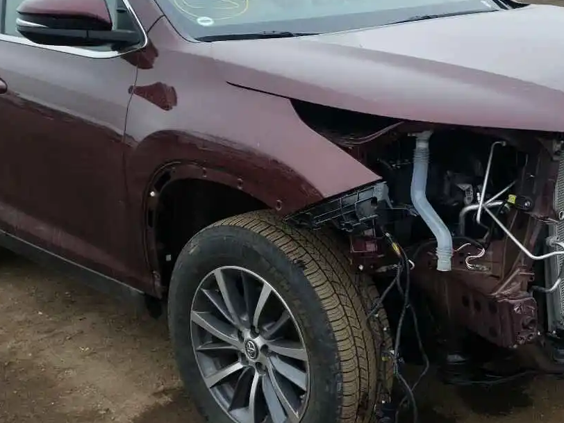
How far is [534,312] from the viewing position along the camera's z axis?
262cm

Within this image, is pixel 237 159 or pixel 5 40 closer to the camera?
pixel 237 159

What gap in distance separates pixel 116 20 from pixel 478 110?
1548mm

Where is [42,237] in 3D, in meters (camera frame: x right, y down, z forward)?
(-1.06, 0.12, 4.06)

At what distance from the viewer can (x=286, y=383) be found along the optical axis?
3085 mm

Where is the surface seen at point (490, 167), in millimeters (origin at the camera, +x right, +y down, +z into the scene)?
(637, -136, 2716)

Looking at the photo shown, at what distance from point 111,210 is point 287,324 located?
3.06 ft

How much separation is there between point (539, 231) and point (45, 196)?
7.16 ft

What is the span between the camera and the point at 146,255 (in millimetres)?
3456

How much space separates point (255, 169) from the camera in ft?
9.24

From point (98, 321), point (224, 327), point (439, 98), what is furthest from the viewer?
point (98, 321)

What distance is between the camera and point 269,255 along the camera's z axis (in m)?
2.86

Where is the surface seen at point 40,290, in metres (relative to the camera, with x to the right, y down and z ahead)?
(-1.37, 0.45, 5.22)

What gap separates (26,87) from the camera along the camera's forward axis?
3.86m

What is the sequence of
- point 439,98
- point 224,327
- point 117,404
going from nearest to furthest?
point 439,98 → point 224,327 → point 117,404

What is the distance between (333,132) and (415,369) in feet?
4.21

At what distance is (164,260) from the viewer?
346 centimetres

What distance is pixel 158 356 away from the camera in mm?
4214

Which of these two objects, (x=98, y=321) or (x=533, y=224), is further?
(x=98, y=321)

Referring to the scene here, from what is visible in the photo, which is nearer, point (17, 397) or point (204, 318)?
point (204, 318)

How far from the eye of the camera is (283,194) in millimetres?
2739

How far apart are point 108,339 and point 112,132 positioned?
4.67 feet

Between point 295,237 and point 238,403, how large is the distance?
744 mm
